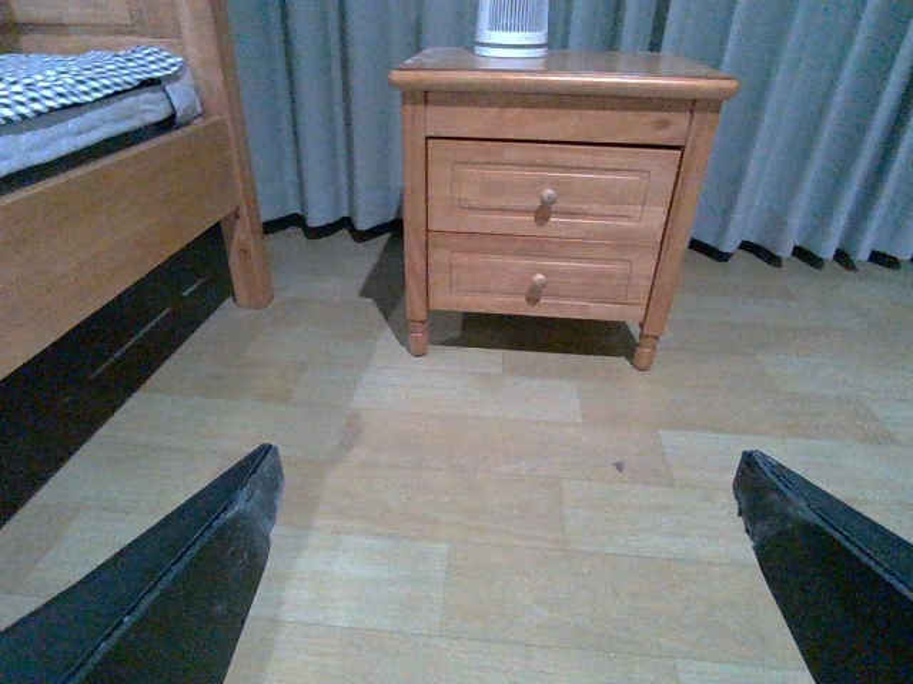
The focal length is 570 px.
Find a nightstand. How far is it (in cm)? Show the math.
Position in the image: (557, 167)
Edge pixels: (403, 196), (692, 214)
Apparent size = √((692 − 403)² + (214 − 196)²) = 290 px
Physical size ≈ 43.6 cm
Depth = focal length × physical size ÷ apparent size = 570 × 43.6 ÷ 290 = 85.7 cm
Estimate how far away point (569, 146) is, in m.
0.819
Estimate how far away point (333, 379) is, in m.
1.012
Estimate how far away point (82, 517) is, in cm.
73.0
